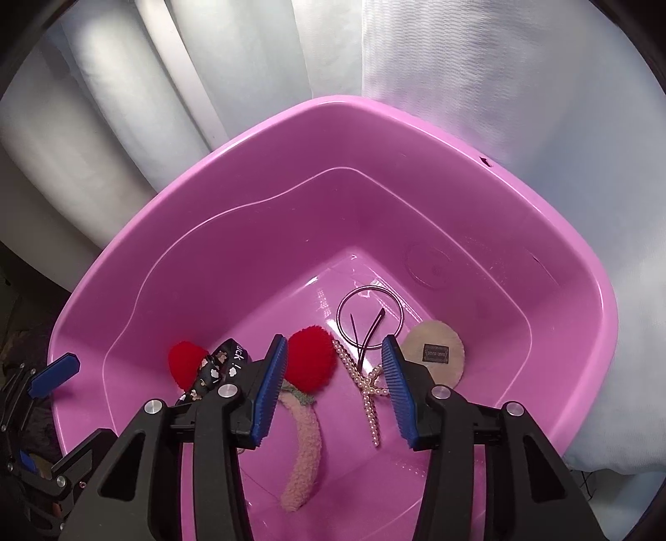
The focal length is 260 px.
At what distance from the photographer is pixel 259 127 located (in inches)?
6.10

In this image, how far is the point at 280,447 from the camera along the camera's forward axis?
22.8 centimetres

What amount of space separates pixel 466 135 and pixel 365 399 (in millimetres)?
232

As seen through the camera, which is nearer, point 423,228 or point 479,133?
point 479,133

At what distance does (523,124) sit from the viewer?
3.28 inches

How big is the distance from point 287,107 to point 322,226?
198 millimetres

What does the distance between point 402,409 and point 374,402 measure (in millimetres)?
170

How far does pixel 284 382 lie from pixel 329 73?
1.025ft

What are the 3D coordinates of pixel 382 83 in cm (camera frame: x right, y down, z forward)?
(3.2, -13.3, 13.0)

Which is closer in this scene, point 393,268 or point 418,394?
point 418,394

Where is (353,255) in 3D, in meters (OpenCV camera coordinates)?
(0.023, -0.034, 0.308)

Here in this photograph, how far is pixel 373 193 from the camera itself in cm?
21.1

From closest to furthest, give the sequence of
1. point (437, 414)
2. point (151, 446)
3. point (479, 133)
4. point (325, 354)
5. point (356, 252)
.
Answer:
point (151, 446) → point (437, 414) → point (479, 133) → point (325, 354) → point (356, 252)

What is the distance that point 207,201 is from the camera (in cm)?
16.7

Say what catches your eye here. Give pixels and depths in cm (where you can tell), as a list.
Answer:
- black patterned ribbon lanyard (225, 364): 23.5 cm
- pink plastic tub (541, 233): 9.7 cm
- pearl bow clip (369, 389): 22.6 cm
- thin hoop (369, 314)
- fuzzy pink headband (304, 454): 18.8 cm
- beige fuzzy clip (437, 350): 20.8 cm

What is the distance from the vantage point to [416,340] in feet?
0.727

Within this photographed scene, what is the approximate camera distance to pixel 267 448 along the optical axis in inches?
9.02

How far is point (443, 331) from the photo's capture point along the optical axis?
220 mm
